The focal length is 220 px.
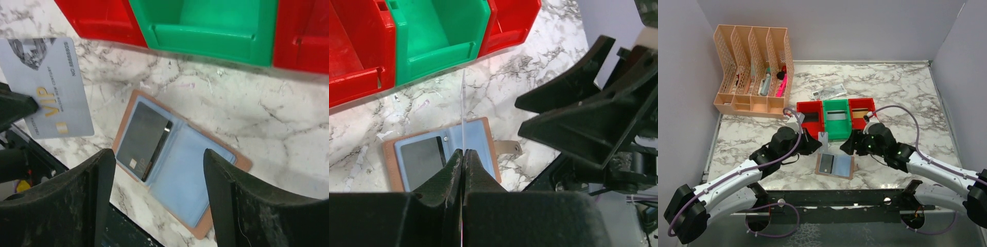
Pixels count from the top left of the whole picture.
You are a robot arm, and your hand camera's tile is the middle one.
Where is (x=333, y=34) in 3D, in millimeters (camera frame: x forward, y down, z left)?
(205, -87, 156)

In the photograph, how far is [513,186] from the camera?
37.0 centimetres

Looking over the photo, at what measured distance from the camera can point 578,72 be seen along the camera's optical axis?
0.818 ft

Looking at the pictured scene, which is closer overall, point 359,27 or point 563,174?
point 359,27

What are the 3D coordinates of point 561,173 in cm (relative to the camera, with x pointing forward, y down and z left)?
(46.0, 10.2, -13.7)

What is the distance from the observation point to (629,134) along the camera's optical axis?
19.1cm

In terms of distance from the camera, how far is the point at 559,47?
529mm

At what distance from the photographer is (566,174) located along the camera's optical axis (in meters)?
0.468

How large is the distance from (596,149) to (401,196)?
0.670 ft

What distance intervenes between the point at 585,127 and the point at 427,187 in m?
0.160

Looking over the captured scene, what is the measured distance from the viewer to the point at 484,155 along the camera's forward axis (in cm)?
32.1

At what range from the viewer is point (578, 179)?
0.482 meters

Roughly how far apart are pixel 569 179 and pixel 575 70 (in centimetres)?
29.1

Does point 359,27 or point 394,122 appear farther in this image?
point 394,122

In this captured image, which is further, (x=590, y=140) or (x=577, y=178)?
(x=577, y=178)

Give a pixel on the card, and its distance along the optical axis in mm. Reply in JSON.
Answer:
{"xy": [463, 103], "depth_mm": 312}

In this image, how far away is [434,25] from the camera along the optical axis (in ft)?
0.945

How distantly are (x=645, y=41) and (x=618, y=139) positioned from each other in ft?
0.317
